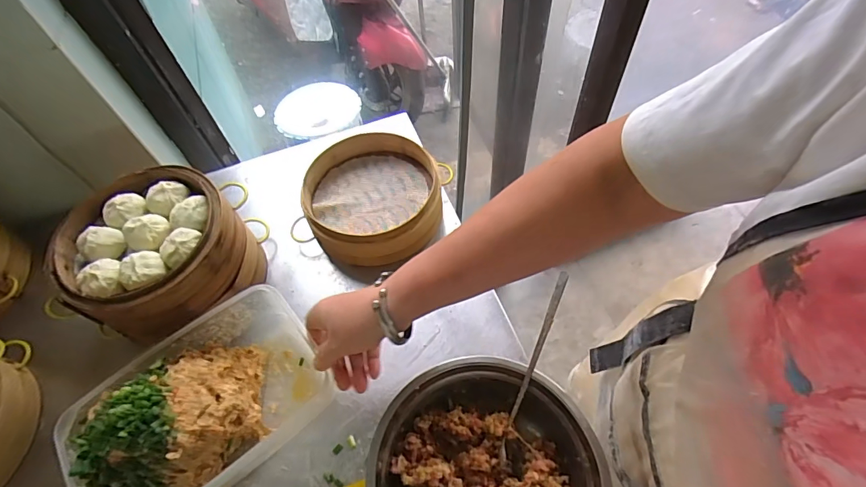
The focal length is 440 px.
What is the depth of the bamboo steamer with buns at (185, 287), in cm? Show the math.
Edge pixels: (60, 302), (231, 206)
Real span ≈ 22.2 cm
Apparent span = √((231 - 60)² + (302 - 206)²) = 196 px
Distance from the camera = focal length × real span / apparent span = 440 × 22.2 / 196 = 49.8 cm
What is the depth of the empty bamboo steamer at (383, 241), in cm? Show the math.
Edge pixels: (300, 200), (442, 200)
Real span ≈ 18.5 cm
Apparent span = 442 - 300 = 142 px
Distance from the camera = focal length × real span / apparent span = 440 × 18.5 / 142 = 57.3 cm
